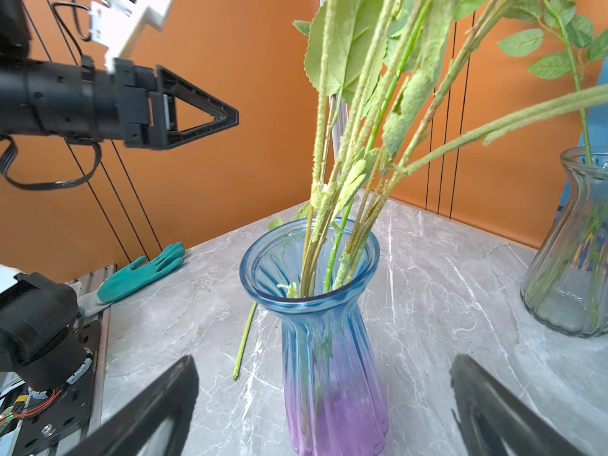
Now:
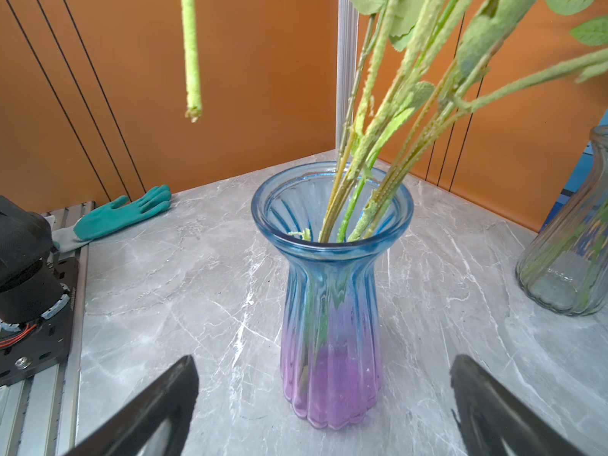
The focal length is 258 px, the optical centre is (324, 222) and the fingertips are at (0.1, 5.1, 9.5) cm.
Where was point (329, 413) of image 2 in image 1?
out of view
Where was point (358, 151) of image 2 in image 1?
[317, 219]
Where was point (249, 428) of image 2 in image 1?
out of view
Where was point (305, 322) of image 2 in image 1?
[300, 373]
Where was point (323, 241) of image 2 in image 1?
[302, 295]
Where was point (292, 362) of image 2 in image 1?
[294, 413]
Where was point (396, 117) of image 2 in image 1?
[347, 186]
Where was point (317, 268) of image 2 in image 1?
[300, 321]
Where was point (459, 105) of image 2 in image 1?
[399, 170]
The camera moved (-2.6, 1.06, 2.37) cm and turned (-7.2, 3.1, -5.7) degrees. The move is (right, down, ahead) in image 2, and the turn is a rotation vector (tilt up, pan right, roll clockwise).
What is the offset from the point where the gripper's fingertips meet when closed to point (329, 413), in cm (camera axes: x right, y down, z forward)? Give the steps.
In image 1: out of view, so can't triangulate
Depth ≈ 22.9 cm
Right of the camera ≈ 0.4 cm
Down from the camera ≈ 15.9 cm
Offset = (right, down, depth) − fingertips = (0.4, 15.9, 22.9) − (0.1, 5.1, 9.5) = (0.3, 10.8, 13.4) cm
Between the fingers? no
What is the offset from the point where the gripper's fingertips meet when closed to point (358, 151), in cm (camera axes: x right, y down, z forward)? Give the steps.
In image 1: (317, 219)
Lens distortion: small
With the camera's turn undone = (317, 219) rotated by (7.2, -3.1, 5.7) degrees = (305, 185)
Parallax in x = 305 − 358 = -53 px
Pixels from centre = 305 − 324 = -19 px
Depth = (focal length × move right − pixels from centre × move ahead) / parallax = (258 × (-2.6) − (-19) × 2.37) / (-53) = (-670.8 − (-45.03)) / (-53) = -625.77 / (-53) = 11.8 cm
Right of the camera ≈ 1.5 cm
Down from the camera ≈ -3.0 cm
Offset = (right, down, depth) − fingertips = (1.5, -3.0, 11.8) − (0.1, 5.1, 9.5) = (1.4, -8.1, 2.3) cm
Between the fingers? no
